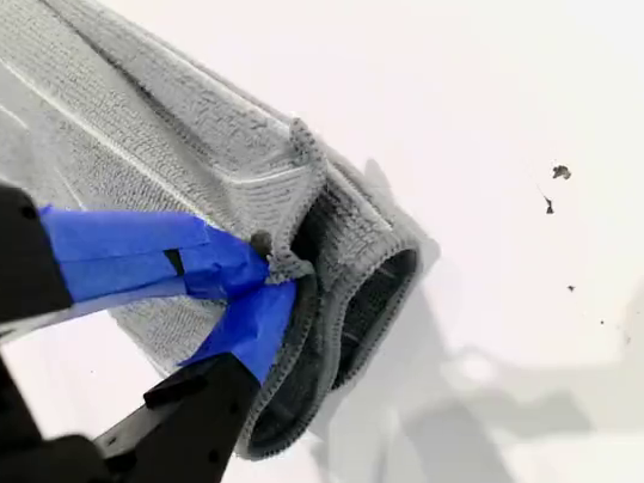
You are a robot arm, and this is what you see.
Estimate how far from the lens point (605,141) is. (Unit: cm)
12.2 cm.
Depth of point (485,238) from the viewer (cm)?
14.5 cm.
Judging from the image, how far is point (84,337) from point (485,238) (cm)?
21.3 cm.
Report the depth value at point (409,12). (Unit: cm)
14.4 cm.
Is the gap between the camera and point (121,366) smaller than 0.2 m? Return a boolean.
False
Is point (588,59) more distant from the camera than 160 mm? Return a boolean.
False
